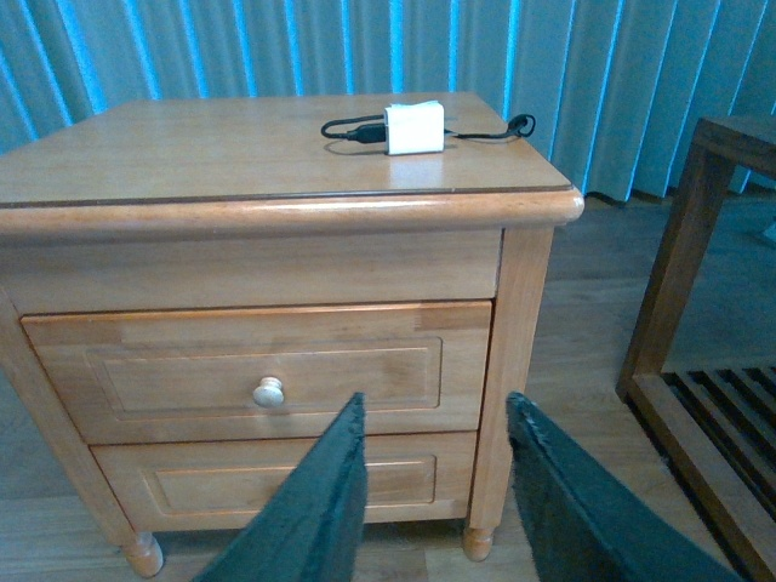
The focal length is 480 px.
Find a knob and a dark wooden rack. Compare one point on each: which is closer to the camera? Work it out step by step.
Knob: at (268, 392), depth: about 39.1 cm
Dark wooden rack: at (674, 261), depth: about 69.6 cm
Compare the depths: 39.1 < 69.6
Closer to the camera: knob
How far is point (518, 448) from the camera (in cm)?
9.0
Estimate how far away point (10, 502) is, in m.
0.683
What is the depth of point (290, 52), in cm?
127.2
